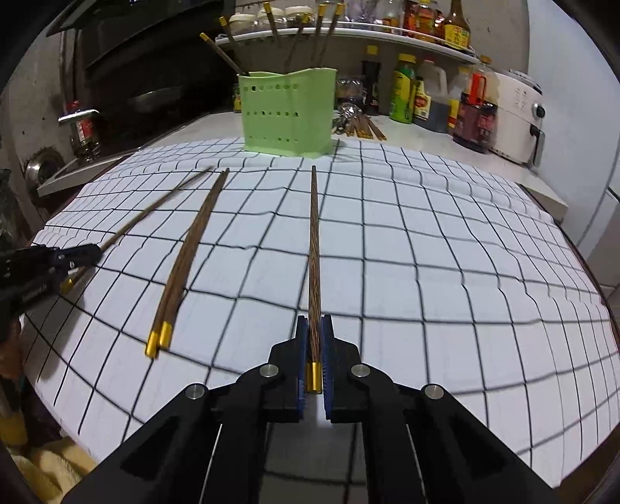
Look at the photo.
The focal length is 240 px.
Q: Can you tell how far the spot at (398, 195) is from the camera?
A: 246 mm
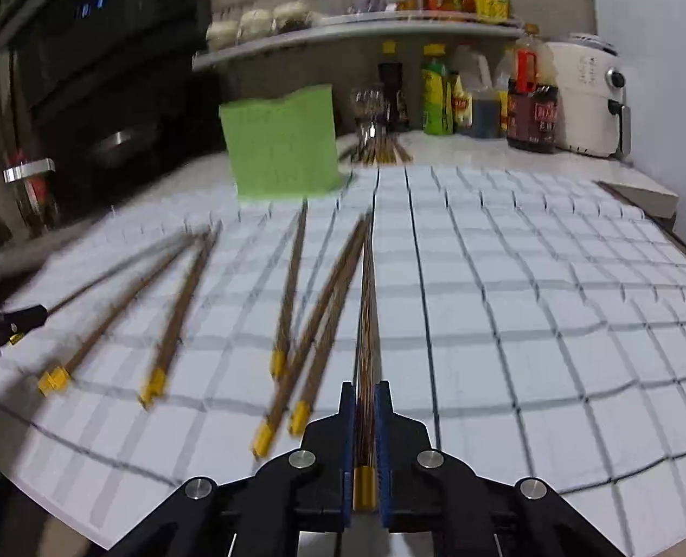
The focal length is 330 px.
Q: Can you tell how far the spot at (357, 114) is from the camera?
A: 761 mm
